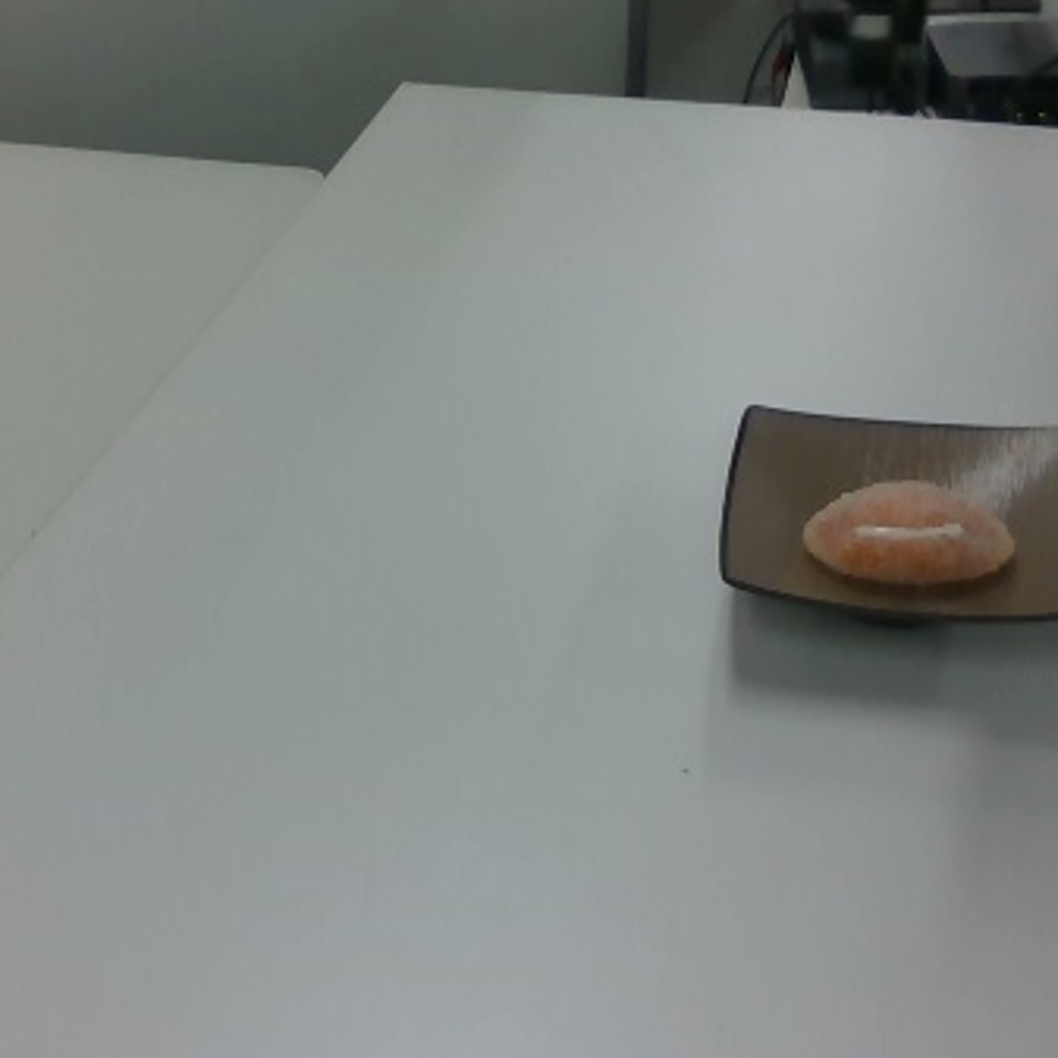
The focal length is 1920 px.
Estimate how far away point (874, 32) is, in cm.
94.1
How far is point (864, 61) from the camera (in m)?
0.950
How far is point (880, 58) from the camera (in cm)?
94.4
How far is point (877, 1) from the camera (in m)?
0.916
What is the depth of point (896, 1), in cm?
91.8
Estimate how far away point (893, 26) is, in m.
0.941
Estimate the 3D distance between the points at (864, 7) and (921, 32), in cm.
11.5
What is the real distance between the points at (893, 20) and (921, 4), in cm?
9.4
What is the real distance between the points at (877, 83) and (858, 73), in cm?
1.2
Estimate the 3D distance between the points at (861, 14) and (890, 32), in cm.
1.8
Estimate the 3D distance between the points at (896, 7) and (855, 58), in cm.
3.0
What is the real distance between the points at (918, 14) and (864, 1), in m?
0.119
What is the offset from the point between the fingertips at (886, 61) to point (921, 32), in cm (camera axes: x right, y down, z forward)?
2.7, -2.3, 2.8
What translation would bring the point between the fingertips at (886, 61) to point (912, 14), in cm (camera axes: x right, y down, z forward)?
2.1, -3.2, 2.5
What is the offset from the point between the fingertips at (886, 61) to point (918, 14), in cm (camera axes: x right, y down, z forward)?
2.4, -3.2, 2.4
